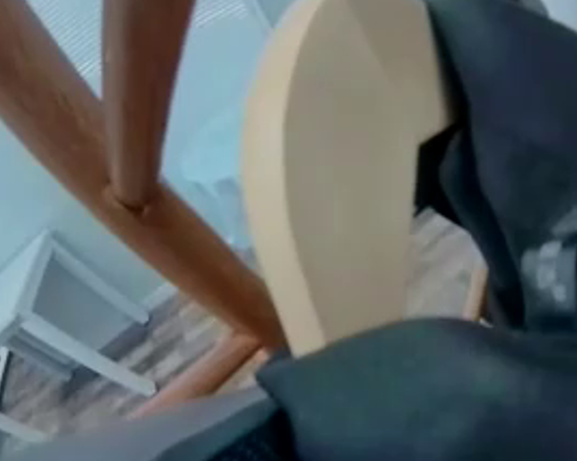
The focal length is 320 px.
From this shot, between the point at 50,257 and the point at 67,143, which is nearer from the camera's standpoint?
the point at 67,143

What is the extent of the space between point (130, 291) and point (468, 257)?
1767 mm

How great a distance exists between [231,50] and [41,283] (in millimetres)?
1523

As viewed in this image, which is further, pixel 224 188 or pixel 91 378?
pixel 91 378

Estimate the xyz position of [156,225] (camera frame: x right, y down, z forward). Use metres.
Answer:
(-0.051, -0.002, 0.122)

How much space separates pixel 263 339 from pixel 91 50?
156.1 cm

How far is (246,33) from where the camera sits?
1390 millimetres

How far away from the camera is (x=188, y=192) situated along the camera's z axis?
167.1 cm

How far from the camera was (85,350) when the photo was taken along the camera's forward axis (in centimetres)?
122.4

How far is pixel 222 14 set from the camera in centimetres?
131.3

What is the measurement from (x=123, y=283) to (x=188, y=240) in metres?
1.888

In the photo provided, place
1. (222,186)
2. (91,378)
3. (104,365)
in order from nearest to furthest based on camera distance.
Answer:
(222,186)
(104,365)
(91,378)

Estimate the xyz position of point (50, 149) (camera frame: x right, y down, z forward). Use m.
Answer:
(-0.079, -0.026, 0.096)

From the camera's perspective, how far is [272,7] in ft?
4.475

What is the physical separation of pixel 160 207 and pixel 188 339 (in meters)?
1.636

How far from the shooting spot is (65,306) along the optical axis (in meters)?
1.661

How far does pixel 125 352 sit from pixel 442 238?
5.920ft

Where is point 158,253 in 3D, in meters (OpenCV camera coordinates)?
(-0.052, 0.009, 0.128)

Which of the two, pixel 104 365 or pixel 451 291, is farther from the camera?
pixel 104 365

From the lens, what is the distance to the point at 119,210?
0.372 ft

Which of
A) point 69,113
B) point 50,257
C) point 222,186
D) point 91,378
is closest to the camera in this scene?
point 69,113

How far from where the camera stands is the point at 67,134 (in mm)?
95

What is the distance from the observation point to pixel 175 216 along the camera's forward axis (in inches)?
4.98
